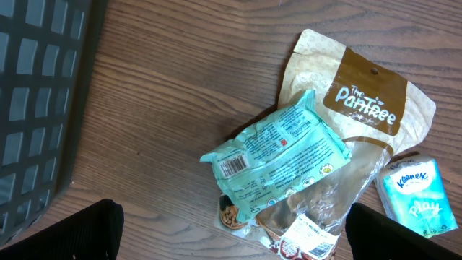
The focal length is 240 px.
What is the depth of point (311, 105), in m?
0.21
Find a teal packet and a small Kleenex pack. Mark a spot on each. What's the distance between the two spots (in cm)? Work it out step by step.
Teal packet: pixel (287, 150), depth ≈ 21.4 cm
Small Kleenex pack: pixel (408, 180), depth ≈ 22.1 cm
Gap across the image ≈ 12.1 cm
Depth gap = 22.1 - 21.4 = 0.7 cm
Straight-line distance = sqrt(gap across the image^2 + depth gap^2) = sqrt(12.1^2 + 0.7^2) = 12.1 cm
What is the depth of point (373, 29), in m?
0.23
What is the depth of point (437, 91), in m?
0.23
